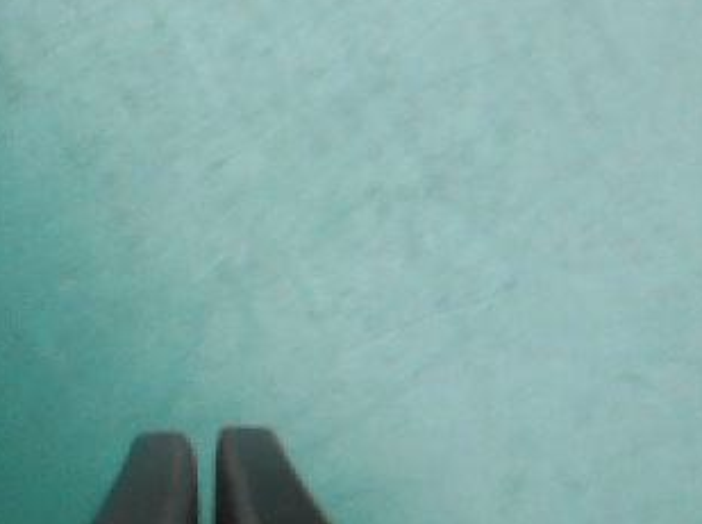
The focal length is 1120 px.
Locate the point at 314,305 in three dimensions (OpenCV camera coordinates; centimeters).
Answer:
(-0.8, 1.0, 25.1)

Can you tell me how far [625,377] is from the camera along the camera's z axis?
249 mm

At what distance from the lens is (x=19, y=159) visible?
25.6cm

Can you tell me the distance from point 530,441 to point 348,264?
5.3 cm

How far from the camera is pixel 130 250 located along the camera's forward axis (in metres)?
0.252

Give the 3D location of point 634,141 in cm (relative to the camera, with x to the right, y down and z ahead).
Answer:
(6.2, -2.7, 26.0)

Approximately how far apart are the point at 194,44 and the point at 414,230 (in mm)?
68

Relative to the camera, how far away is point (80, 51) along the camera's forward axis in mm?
262

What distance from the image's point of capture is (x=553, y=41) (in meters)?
0.264

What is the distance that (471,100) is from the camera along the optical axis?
261 millimetres

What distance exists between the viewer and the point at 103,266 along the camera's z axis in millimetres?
252

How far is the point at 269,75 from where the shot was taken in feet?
0.858

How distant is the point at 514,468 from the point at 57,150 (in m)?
0.124

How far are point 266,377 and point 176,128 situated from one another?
0.062m

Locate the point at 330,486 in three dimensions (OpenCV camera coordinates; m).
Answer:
(-0.005, 0.048, 0.242)

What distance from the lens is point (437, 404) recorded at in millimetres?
247

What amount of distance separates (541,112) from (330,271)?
2.35 inches

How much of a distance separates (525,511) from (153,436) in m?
0.143
